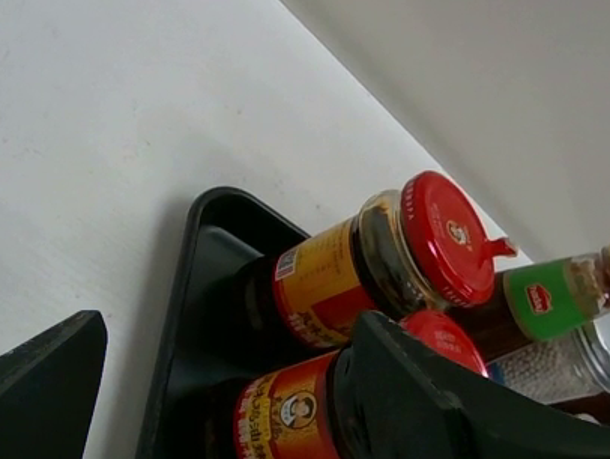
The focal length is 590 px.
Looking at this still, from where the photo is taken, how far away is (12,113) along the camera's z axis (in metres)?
0.281

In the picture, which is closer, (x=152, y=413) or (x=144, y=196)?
(x=152, y=413)

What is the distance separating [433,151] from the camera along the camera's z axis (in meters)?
0.701

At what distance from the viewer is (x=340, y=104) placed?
55.1 centimetres

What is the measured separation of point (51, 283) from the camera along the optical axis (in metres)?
0.260

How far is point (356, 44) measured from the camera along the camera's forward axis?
2.017ft

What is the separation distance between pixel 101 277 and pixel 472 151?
0.521 metres

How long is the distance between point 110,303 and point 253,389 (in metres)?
0.083

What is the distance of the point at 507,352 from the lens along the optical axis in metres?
0.322

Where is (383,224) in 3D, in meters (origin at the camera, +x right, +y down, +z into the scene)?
(0.035, -0.002, 0.268)

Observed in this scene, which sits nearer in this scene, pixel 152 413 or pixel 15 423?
pixel 15 423

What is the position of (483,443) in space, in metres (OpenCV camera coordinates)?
(0.021, 0.025, 0.070)

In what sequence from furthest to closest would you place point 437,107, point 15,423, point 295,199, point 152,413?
1. point 437,107
2. point 295,199
3. point 152,413
4. point 15,423

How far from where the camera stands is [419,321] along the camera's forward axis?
22.2 cm

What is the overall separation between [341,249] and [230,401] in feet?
0.290

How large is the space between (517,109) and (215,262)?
0.434m

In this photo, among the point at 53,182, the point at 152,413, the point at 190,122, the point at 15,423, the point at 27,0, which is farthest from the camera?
the point at 190,122

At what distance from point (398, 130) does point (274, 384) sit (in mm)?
424

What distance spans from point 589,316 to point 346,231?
0.129 metres

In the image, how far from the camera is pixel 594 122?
25.49 inches

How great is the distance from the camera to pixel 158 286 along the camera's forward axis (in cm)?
30.6

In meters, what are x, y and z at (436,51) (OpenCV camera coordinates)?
(0.130, -0.177, 0.610)
